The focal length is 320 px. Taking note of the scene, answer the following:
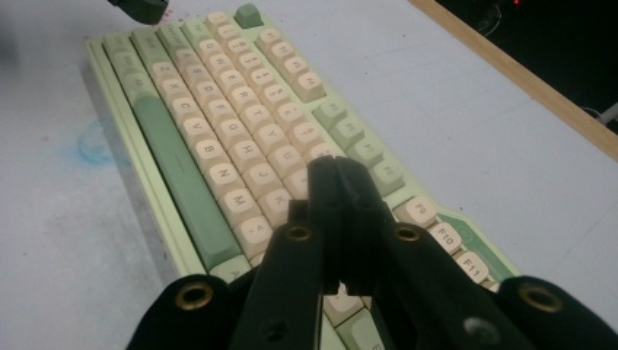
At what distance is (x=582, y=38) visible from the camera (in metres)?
1.339

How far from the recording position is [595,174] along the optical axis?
0.943 feet

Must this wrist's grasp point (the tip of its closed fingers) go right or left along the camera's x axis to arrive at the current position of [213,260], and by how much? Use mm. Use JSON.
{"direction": "left", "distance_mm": 53}

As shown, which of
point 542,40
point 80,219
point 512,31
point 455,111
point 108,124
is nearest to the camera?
point 80,219

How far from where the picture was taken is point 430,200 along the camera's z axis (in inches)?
7.28

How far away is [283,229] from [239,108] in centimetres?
14.6

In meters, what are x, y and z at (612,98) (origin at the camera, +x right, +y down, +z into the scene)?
(1.217, -0.309, 1.254)

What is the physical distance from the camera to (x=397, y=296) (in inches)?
2.69

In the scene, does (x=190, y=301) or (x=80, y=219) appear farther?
(x=80, y=219)

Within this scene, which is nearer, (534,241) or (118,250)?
(118,250)

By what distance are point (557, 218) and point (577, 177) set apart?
0.065 m

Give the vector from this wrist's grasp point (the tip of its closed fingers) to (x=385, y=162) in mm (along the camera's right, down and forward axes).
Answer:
(37, -16, 75)

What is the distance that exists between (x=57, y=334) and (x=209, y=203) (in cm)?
8.6

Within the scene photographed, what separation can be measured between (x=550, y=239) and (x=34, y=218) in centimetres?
33.1

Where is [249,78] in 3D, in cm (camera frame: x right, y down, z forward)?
(-4.0, -6.8, 21.9)

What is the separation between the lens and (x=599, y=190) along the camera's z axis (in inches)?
10.83

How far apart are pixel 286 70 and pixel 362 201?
0.168 m

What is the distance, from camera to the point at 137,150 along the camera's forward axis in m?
0.180

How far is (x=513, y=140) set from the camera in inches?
11.51

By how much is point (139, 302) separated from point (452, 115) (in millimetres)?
287

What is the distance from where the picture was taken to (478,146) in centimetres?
27.8

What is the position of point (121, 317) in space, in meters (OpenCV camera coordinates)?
(-0.088, 0.067, 0.148)

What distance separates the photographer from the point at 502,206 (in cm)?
24.1

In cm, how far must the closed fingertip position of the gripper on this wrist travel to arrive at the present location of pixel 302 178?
6.8

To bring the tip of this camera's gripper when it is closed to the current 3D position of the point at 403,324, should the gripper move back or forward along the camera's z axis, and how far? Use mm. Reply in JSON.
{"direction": "back", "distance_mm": 47}

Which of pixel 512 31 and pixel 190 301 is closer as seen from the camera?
pixel 190 301

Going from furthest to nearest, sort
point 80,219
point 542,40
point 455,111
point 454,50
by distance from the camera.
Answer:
point 542,40 → point 454,50 → point 455,111 → point 80,219
